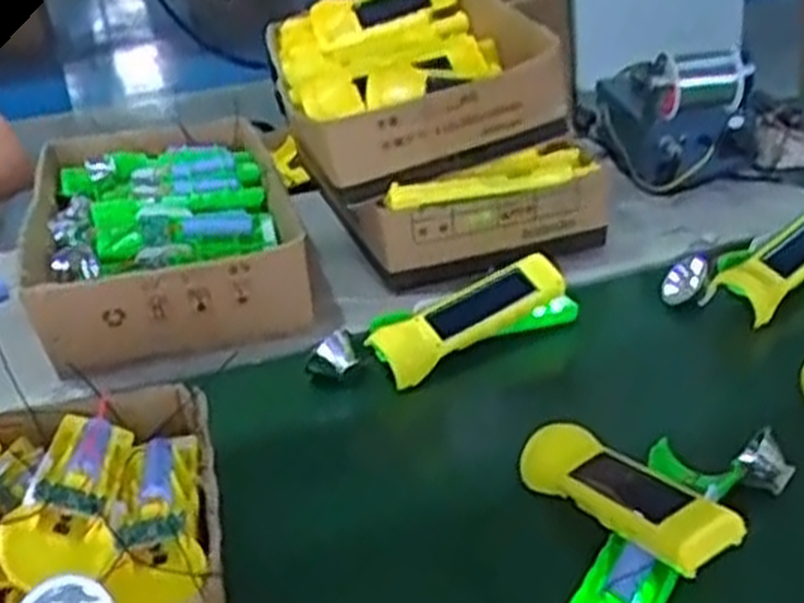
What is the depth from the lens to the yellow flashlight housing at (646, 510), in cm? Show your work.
Edges: (525, 442), (722, 552)
True span parallel to the image plane ≈ 12.7 cm
Span in the image = √((722 - 525)² + (552 - 442)²) = 226 px
Focal length ≈ 1030 px
Depth = focal length · true span / span in the image = 1030 · 12.7 / 226 = 57.9 cm
